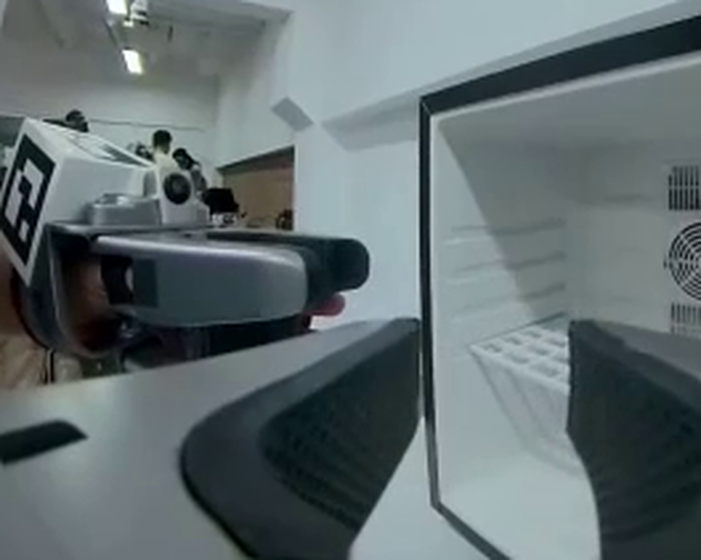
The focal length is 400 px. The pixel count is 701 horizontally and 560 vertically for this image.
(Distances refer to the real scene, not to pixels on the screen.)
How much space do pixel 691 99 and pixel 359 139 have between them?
76.21 inches

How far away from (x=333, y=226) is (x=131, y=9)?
329.4 centimetres

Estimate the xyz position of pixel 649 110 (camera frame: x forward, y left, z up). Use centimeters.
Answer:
(21.5, -21.1, 11.0)

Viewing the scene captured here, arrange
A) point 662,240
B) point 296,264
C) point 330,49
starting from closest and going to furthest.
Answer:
point 296,264 → point 662,240 → point 330,49

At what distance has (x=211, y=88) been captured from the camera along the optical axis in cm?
484.0

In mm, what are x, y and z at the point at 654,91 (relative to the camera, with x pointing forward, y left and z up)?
(177, -182, 105)

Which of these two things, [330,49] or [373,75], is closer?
[373,75]

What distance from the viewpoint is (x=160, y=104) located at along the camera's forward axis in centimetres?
469.9

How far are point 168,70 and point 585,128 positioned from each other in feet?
18.144

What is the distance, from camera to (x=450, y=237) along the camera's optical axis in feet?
1.244

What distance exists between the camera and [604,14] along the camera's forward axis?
0.611m

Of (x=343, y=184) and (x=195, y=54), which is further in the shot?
(x=195, y=54)

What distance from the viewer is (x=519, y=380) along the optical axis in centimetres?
43.1

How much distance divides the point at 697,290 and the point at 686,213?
0.264 feet

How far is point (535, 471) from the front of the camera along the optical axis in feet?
1.459

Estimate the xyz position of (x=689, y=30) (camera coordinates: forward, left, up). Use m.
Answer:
(0.125, -0.166, 0.115)

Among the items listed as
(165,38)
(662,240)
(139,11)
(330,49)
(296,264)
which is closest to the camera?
(296,264)

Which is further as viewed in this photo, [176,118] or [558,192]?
[176,118]

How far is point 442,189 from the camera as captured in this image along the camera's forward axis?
366 mm

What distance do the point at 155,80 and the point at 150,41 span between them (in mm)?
557

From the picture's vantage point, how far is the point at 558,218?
433 millimetres

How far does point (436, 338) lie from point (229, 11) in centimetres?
249.5

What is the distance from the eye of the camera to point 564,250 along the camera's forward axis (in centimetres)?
44.4
